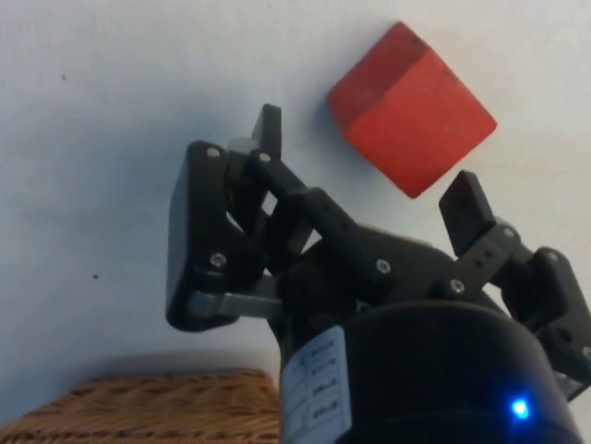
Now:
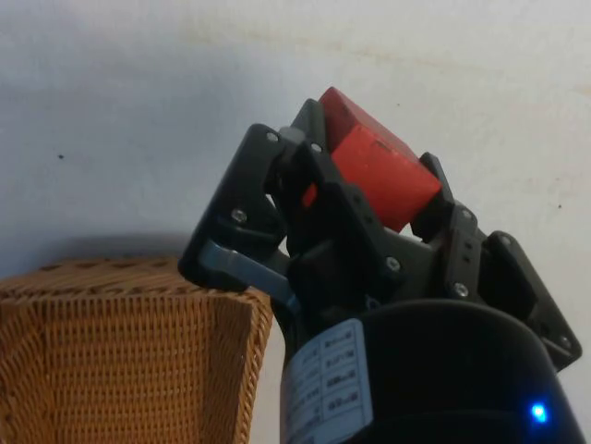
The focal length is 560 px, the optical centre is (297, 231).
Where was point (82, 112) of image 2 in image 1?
[118, 233]
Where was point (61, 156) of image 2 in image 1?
[96, 277]
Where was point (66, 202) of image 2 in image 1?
[102, 321]
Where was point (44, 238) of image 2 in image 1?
[80, 357]
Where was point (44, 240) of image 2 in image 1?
[80, 359]
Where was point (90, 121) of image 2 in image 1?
[126, 242]
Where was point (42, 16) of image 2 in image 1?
[72, 139]
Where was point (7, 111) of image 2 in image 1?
[38, 234]
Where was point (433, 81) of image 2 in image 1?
[521, 188]
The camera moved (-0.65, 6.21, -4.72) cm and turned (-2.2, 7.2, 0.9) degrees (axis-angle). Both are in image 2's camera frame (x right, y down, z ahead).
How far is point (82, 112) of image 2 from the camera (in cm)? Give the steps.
Same point in image 1: (118, 233)
Lens distortion: small
Corrected for the turn = (118, 233) rotated by (2.2, -7.2, -0.9) degrees = (37, 215)
Disparity in y = 215 - 112 = 103 px
Pixels from centre = 215 - 231 = -16 px
Depth = (focal length · move down - pixels from centre · move ahead) / disparity = (560 · 6.21 - (-16) · (-4.72)) / 103 = (3477.6 - 75.52) / 103 = 3402.08 / 103 = 33.0 cm
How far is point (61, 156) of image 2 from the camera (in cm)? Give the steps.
Same point in image 1: (96, 277)
Lens distortion: small
Corrected for the turn = (96, 277) rotated by (2.2, -7.2, -0.9) degrees = (14, 261)
Disparity in y = 261 - 156 = 105 px
Pixels from centre = 261 - 231 = 30 px
Depth = (focal length · move down - pixels from centre · move ahead) / disparity = (560 · 6.21 - 30 · (-4.72)) / 105 = (3477.6 - (-141.6)) / 105 = 3619.2 / 105 = 34.5 cm
